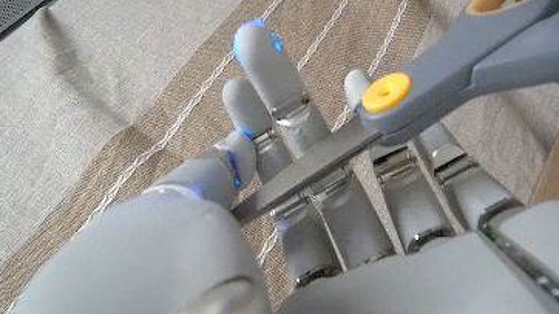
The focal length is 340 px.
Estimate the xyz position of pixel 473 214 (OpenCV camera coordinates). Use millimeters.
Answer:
(53, 14, 87)

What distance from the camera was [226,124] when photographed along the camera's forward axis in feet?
1.821

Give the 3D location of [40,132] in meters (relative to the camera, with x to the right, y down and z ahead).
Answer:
(-0.334, -0.031, 0.553)

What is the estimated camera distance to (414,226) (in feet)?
0.330

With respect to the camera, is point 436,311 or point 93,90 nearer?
point 436,311

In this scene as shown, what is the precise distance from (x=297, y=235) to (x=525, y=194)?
0.514 m

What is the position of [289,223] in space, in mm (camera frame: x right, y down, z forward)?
(5, 23, 127)

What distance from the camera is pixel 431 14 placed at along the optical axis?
618mm

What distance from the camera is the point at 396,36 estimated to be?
23.50 inches

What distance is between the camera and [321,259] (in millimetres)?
114

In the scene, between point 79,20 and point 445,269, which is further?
point 79,20

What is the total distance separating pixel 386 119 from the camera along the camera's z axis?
0.358 feet

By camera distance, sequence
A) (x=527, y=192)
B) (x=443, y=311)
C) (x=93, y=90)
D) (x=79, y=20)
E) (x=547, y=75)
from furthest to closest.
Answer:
(x=79, y=20), (x=93, y=90), (x=527, y=192), (x=547, y=75), (x=443, y=311)

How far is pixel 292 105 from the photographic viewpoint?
13.4cm

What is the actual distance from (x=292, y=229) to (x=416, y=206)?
0.146ft

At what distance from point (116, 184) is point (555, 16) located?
0.521 metres

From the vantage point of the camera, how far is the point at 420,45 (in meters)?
0.583

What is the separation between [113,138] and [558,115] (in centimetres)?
72.8

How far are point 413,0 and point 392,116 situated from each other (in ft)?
1.997

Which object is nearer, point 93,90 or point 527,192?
point 527,192

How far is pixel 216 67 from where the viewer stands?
1.962ft

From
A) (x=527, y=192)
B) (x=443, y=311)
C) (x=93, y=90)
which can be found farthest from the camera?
(x=93, y=90)

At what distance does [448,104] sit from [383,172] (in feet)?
0.104
